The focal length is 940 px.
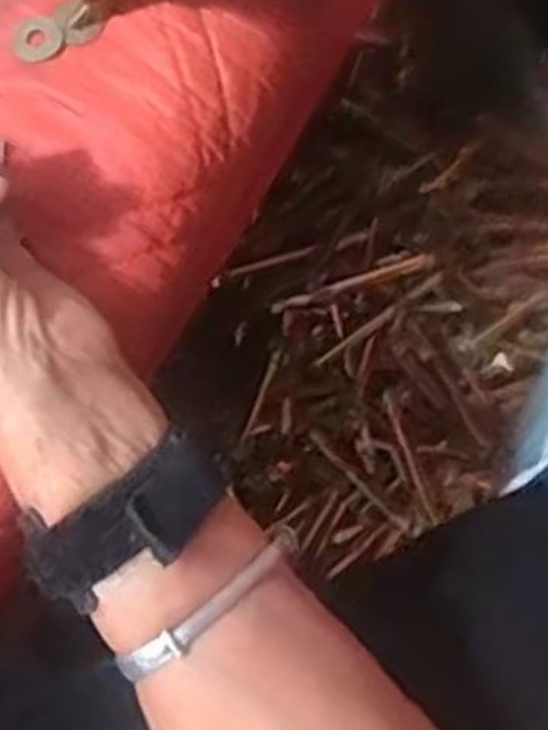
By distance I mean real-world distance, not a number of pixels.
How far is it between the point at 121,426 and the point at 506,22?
0.606 meters

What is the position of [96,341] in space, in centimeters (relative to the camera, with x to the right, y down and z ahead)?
(-5.7, -0.8, 29.7)

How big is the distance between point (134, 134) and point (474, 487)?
39.4cm

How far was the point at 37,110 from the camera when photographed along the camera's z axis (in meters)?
0.366

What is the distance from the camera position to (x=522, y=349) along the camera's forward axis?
0.689m

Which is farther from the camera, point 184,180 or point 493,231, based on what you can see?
point 493,231

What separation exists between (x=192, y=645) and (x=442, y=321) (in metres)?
0.414

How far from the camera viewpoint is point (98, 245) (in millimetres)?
365

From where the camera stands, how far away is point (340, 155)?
2.141ft

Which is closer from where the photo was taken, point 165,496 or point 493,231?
point 165,496

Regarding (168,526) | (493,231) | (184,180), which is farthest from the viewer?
(493,231)

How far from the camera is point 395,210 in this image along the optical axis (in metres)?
0.646

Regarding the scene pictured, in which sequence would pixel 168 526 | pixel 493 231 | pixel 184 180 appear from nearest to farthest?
pixel 168 526
pixel 184 180
pixel 493 231

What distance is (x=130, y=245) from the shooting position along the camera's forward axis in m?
0.370

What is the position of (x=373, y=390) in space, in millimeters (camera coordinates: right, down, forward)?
(63, 15, 629)

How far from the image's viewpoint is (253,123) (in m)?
0.388

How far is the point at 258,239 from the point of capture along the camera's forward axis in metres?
0.619

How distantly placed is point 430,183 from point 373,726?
0.480 m

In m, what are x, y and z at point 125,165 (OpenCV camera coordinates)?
(-0.058, -0.079, 0.361)

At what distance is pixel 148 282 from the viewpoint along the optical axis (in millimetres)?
377

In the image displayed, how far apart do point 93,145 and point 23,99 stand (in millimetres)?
38
